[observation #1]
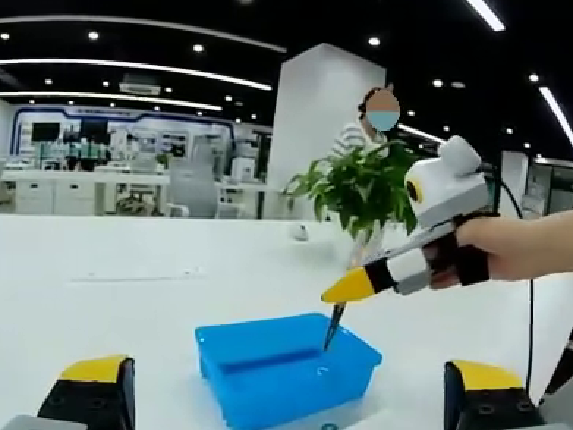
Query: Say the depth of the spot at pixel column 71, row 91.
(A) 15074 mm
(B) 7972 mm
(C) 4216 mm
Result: (C) 4216 mm
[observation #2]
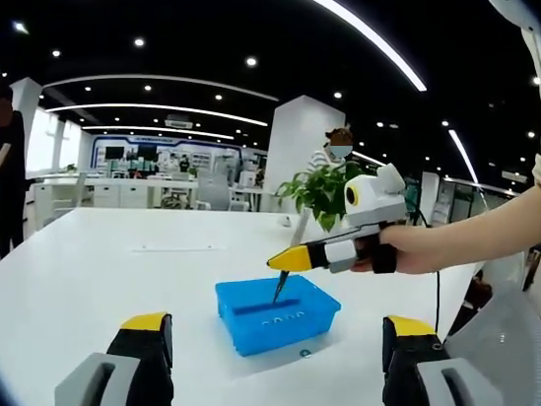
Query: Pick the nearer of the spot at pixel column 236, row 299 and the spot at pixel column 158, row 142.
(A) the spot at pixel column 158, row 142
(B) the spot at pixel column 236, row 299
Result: (B) the spot at pixel column 236, row 299
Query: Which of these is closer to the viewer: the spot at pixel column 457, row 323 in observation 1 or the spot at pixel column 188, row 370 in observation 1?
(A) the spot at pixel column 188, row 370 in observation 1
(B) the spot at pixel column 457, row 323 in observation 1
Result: (A) the spot at pixel column 188, row 370 in observation 1
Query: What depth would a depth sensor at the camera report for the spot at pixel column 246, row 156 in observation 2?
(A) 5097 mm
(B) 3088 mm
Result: (A) 5097 mm
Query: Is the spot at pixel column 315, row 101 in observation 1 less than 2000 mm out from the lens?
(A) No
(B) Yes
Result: (A) No
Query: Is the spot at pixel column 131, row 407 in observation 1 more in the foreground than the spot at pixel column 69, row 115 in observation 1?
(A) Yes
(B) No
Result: (A) Yes
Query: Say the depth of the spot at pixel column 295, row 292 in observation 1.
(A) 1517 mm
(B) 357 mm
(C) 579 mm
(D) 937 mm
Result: (C) 579 mm
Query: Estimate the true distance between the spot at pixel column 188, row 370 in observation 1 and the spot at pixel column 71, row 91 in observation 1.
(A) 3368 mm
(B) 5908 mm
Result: (B) 5908 mm
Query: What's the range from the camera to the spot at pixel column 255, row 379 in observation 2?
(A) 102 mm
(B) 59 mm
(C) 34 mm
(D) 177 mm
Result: (D) 177 mm
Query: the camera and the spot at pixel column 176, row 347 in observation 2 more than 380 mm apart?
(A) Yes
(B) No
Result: (B) No
